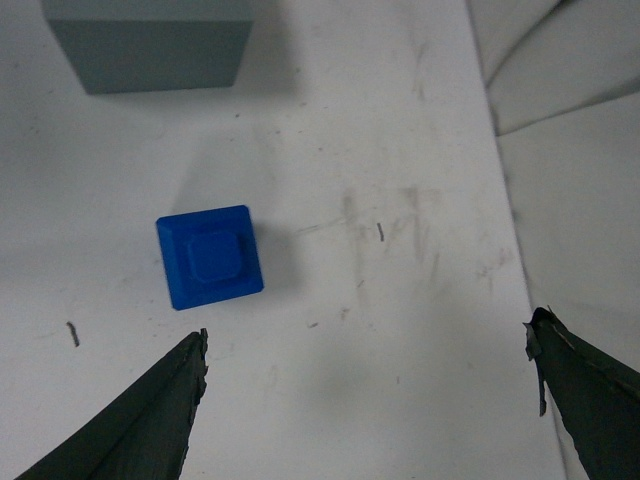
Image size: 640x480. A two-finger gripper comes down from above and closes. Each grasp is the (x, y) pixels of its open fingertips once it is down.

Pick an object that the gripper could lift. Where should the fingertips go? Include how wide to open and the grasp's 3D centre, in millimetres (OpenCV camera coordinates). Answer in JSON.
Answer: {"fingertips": [[140, 269], [267, 245]], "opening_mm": 68, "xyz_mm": [-62, 7, 217]}

